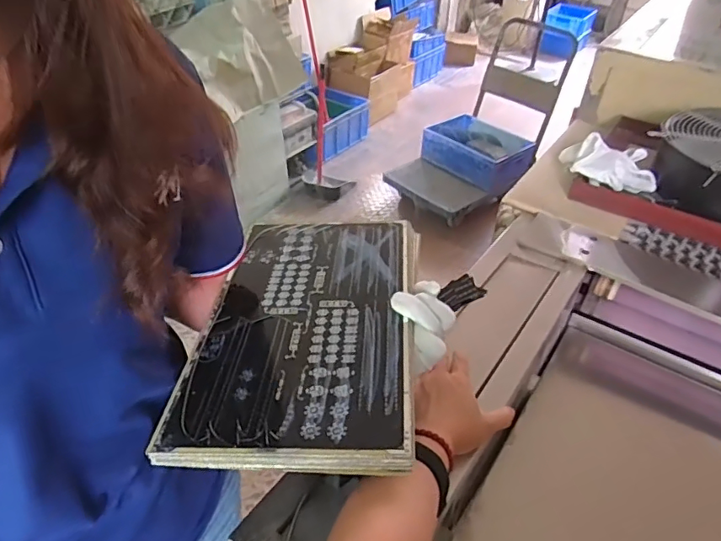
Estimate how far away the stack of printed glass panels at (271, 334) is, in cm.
51.6
